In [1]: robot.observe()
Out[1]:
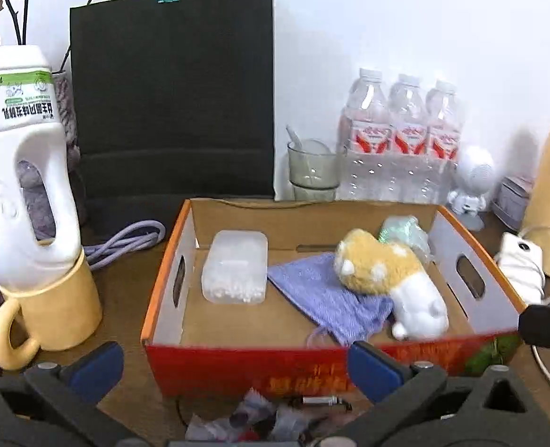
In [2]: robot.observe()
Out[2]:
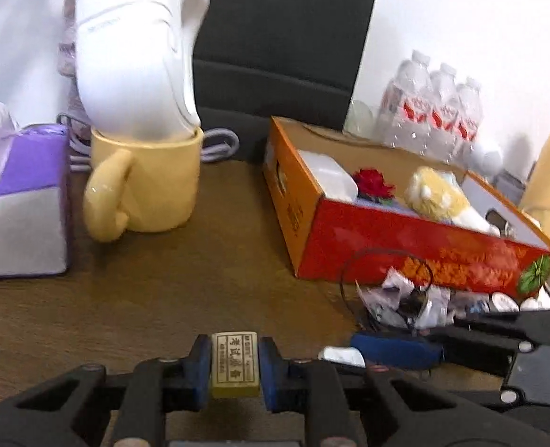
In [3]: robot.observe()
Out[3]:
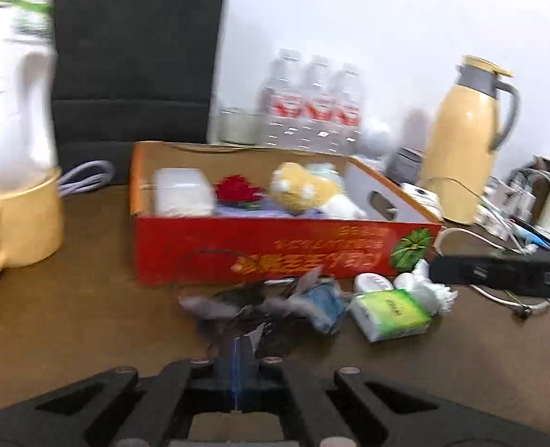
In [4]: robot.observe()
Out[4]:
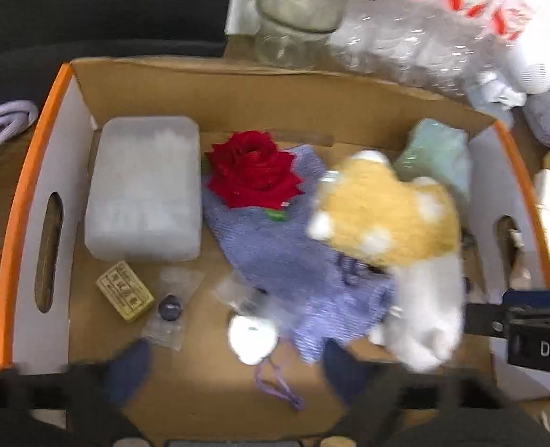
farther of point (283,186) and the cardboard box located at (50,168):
point (283,186)
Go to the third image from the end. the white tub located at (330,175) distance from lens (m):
0.37
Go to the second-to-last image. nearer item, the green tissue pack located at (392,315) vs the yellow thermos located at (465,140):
green tissue pack
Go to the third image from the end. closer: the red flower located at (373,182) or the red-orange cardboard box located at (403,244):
red-orange cardboard box
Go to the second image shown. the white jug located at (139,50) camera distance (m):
0.20
